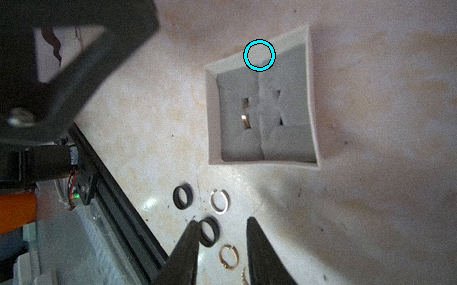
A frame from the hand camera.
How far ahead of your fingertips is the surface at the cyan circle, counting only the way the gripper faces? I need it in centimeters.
6.1cm more.
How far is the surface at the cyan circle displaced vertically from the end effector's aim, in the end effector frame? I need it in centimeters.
Target offset 8.6cm up.
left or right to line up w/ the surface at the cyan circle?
Right.
